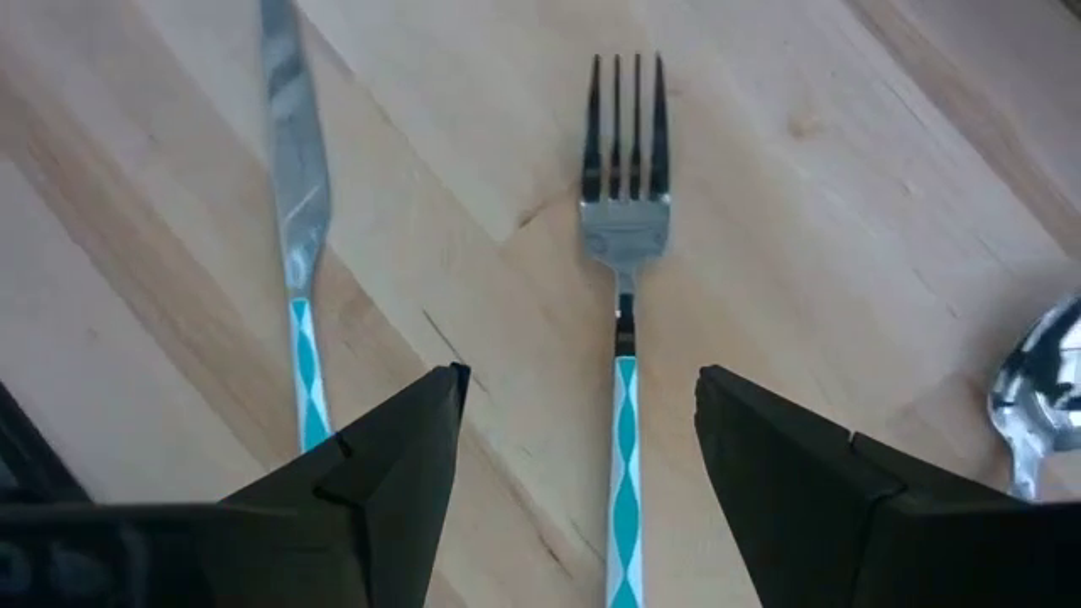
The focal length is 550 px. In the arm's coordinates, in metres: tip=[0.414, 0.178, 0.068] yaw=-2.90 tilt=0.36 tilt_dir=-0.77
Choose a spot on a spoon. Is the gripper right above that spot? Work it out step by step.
Spoon: pixel (1039, 380)
Spot straight below the gripper: (615, 348)
Gap right in the image ≈ 0.121 m
Gap up in the image ≈ -0.006 m
Image right, in the arm's axes = (cos(yaw), sin(yaw)) = (cos(-2.90), sin(-2.90)) = (-0.971, -0.239)
Image up, in the arm's axes = (-sin(yaw), cos(yaw)) = (0.239, -0.971)
Move = gap right × image right + gap up × image up = 0.121 × (-0.971, -0.239) + (-0.006) × (0.239, -0.971) = (-0.119, -0.023) m
Target = tip + move = (0.414, 0.178) + (-0.119, -0.023) = (0.295, 0.155) m
Length of the move = √((-0.119)² + (-0.023)²) = 0.121 m
Lined up (within 0.02 m)? 0.121 ≥ 0.02, so no
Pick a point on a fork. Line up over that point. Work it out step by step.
Fork: pixel (622, 287)
Spot straight below the gripper: (615, 348)
Gap right in the image ≈ 0.002 m
Gap up in the image ≈ 0.020 m
Image right, in the arm's axes = (cos(yaw), sin(yaw)) = (cos(-2.90), sin(-2.90)) = (-0.971, -0.239)
Image up, in the arm's axes = (-sin(yaw), cos(yaw)) = (0.239, -0.971)
Move = gap right × image right + gap up × image up = 0.002 × (-0.971, -0.239) + 0.020 × (0.239, -0.971) = (0.003, -0.020) m
Target = tip + move = (0.414, 0.178) + (0.003, -0.020) = (0.417, 0.158) m
Length of the move = √(0.003² + (-0.020)²) = 0.02022 m
Lined up before moving (within 0.02 m)? 0.02022 ≥ 0.02, so no
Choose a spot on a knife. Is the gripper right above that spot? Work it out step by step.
Knife: pixel (298, 220)
Spot straight below the gripper: (615, 348)
Gap right in the image ≈ -0.111 m
Gap up in the image ≈ 0.044 m
Image right, in the arm's axes = (cos(yaw), sin(yaw)) = (cos(-2.90), sin(-2.90)) = (-0.971, -0.239)
Image up, in the arm's axes = (-sin(yaw), cos(yaw)) = (0.239, -0.971)
Move = gap right × image right + gap up × image up = -0.111 × (-0.971, -0.239) + 0.044 × (0.239, -0.971) = (0.118, -0.016) m
Target = tip + move = (0.414, 0.178) + (0.118, -0.016) = (0.532, 0.162) m
Length of the move = √(0.118² + (-0.016)²) = 0.119 m
Lined up (within 0.02 m)? 0.119 ≥ 0.02, so no
